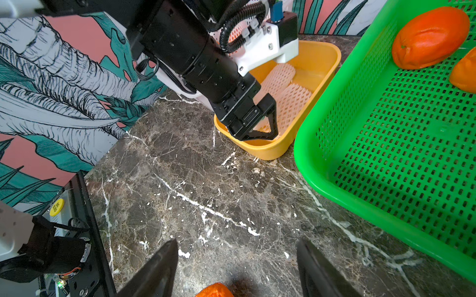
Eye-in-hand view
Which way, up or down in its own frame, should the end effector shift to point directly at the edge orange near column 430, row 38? Up
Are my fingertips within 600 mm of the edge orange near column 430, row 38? Yep
